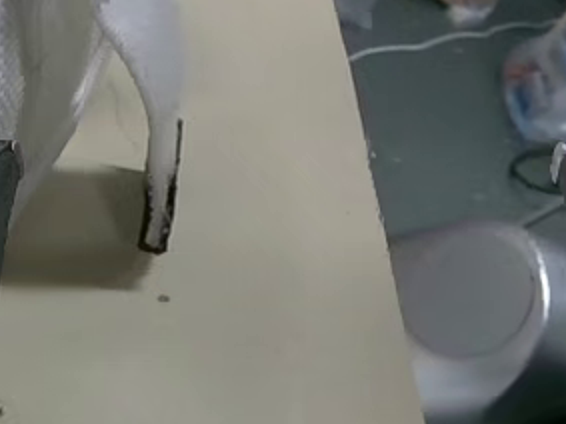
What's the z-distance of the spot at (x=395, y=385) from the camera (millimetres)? 151
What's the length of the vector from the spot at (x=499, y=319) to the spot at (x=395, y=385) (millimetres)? 186
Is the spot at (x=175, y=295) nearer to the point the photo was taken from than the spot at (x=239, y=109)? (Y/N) Y
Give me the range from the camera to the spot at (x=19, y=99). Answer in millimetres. 110
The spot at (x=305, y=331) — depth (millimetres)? 148
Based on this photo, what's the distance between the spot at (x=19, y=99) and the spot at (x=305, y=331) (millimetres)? 67
